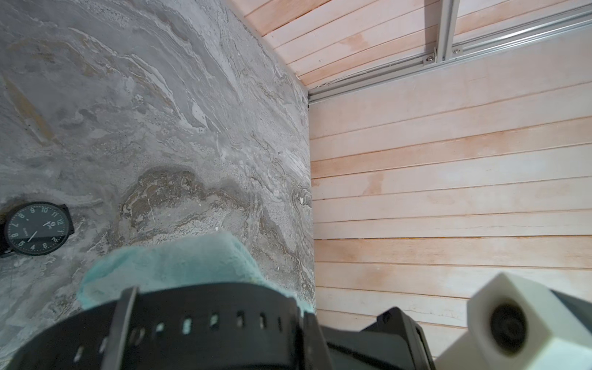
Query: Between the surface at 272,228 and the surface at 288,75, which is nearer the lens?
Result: The surface at 272,228
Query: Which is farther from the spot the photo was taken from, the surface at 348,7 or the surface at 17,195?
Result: The surface at 348,7
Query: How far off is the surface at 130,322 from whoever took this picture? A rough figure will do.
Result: 0.07 metres
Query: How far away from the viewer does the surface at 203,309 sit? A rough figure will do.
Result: 0.07 metres
